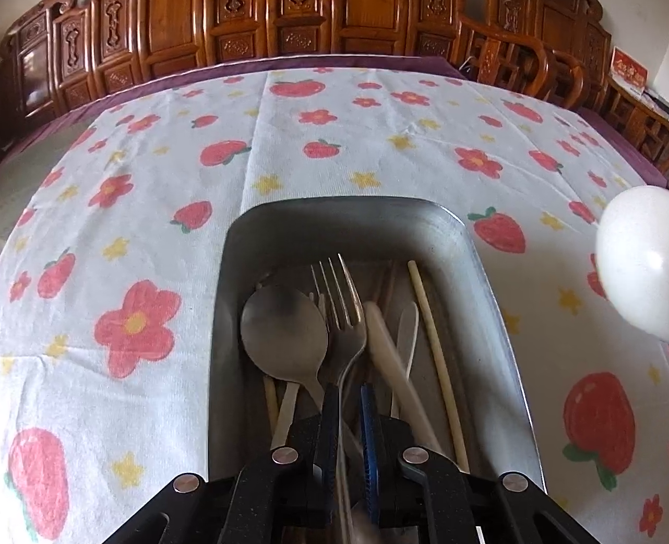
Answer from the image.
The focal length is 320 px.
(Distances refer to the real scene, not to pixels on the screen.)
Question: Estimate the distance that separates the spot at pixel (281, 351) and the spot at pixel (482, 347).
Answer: 9.7 cm

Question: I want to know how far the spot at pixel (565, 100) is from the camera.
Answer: 60.5 cm

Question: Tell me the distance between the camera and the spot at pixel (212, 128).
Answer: 33.7 cm

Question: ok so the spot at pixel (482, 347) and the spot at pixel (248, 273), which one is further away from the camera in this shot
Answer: the spot at pixel (248, 273)

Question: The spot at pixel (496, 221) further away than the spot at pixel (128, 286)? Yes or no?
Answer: yes

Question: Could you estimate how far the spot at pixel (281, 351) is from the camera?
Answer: 14.9 cm

